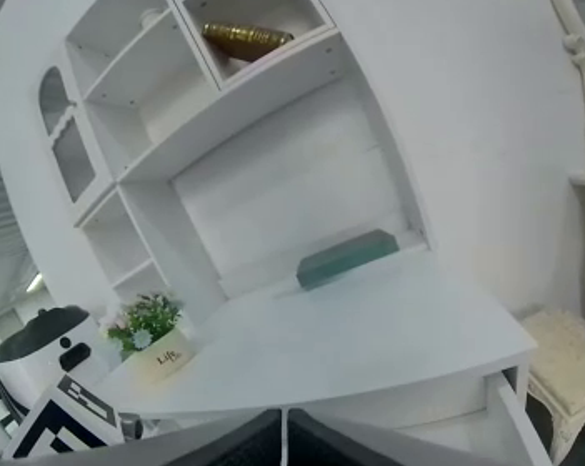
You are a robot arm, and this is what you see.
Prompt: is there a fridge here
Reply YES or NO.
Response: NO

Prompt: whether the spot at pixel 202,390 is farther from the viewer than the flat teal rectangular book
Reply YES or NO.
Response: NO

